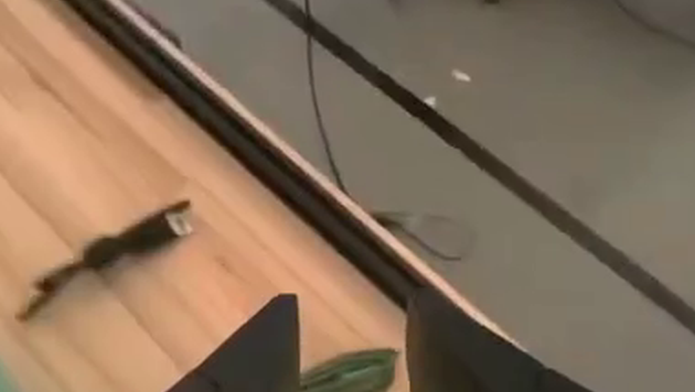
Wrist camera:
Find the distance between pixel <275, 158> and the camera.
0.43 metres
Which object lies further away from the lens, pixel <66, 277> or pixel <604, 332>?
pixel <604, 332>
please estimate depth for pixel <275, 261>
0.39 metres
How far is pixel <505, 284> from where the picture was taken?
1.47 metres
Depth comparison between pixel <608, 326> and pixel <547, 171>: which is farther?
pixel <547, 171>
